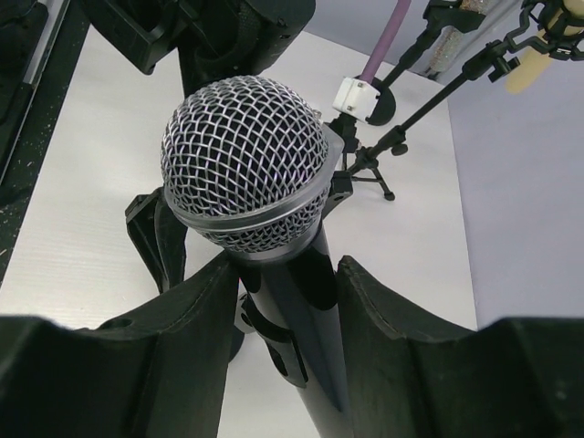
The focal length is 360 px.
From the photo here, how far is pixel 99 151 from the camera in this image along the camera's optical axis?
0.472 meters

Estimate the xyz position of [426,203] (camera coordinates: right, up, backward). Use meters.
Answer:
(0.251, 0.028, -0.671)

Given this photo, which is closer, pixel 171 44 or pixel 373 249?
pixel 171 44

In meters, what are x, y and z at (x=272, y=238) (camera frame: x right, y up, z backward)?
(-0.007, -0.006, -0.115)

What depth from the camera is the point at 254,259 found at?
0.125 m

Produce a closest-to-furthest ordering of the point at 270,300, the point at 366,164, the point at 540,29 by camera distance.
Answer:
the point at 270,300 < the point at 540,29 < the point at 366,164

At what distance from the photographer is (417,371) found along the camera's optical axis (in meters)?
0.053

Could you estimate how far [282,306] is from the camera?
0.455 ft

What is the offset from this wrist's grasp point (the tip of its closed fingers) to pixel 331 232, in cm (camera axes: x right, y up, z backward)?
(6.4, -0.4, -42.3)

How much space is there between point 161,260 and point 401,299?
180 millimetres

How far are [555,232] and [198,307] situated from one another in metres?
0.613

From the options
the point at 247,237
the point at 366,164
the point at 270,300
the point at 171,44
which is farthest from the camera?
the point at 366,164

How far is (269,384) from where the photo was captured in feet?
1.514

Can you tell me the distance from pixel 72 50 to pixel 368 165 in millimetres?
462

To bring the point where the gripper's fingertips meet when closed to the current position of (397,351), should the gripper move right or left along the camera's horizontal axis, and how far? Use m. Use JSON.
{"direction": "right", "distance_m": 0.021}

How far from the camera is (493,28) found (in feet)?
2.327

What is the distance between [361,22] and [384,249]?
483mm

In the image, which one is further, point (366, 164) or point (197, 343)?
point (366, 164)

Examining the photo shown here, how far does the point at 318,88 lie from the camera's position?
660 millimetres

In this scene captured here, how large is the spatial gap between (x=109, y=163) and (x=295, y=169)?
1.466 ft

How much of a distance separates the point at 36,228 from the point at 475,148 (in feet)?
2.430

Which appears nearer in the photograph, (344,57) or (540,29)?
(540,29)

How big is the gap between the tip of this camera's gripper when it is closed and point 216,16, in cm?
15.0

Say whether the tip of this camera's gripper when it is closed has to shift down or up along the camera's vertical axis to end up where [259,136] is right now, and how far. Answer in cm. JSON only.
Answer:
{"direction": "up", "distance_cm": 4.1}

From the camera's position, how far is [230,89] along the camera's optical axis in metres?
0.103

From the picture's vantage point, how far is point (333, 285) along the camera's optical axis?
0.471ft

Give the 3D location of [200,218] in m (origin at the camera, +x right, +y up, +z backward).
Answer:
(-0.027, 0.000, -0.105)
